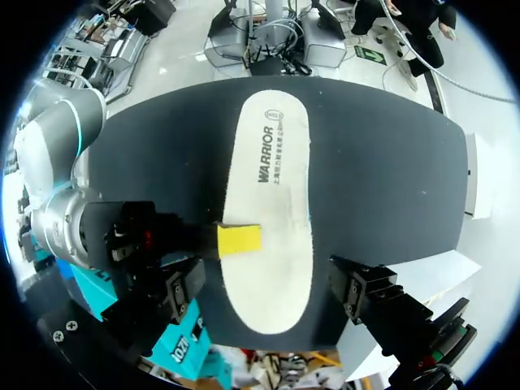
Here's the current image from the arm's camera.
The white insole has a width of 7.2 cm.
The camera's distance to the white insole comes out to 14.5 cm.
